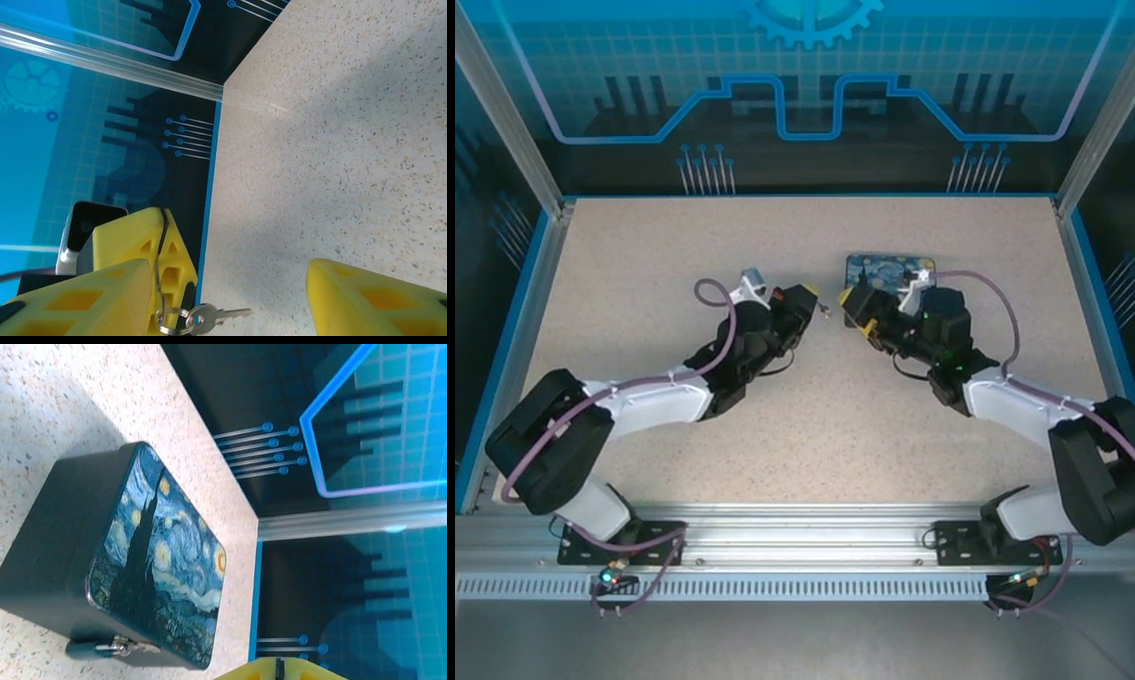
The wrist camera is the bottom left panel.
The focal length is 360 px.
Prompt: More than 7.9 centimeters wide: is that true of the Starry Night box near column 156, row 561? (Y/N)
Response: Y

